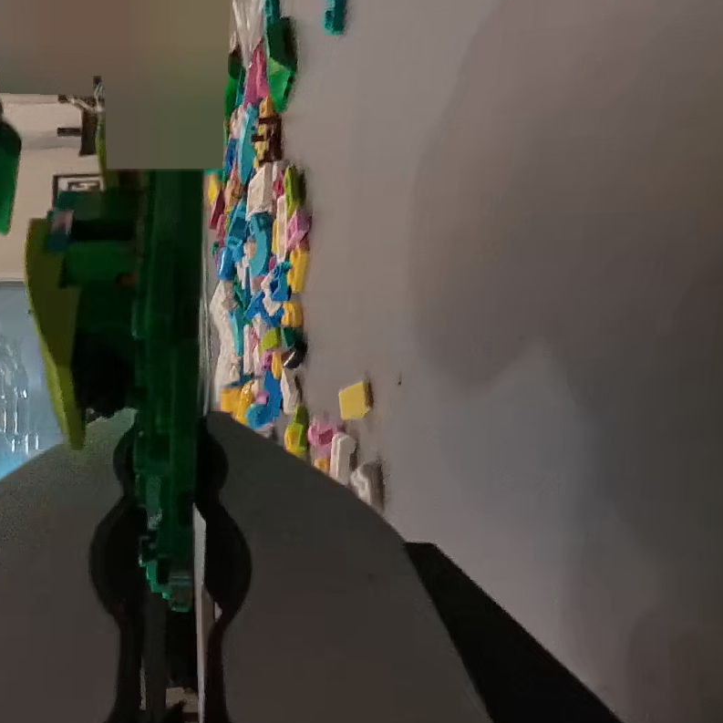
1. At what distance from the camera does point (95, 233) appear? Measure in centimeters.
10.9 cm
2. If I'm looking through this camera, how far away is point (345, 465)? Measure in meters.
0.210 m
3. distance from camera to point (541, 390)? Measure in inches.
4.9 in
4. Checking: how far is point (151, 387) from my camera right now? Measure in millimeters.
87 mm
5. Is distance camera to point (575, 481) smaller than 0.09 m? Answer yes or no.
No
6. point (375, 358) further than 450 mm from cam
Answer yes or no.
No
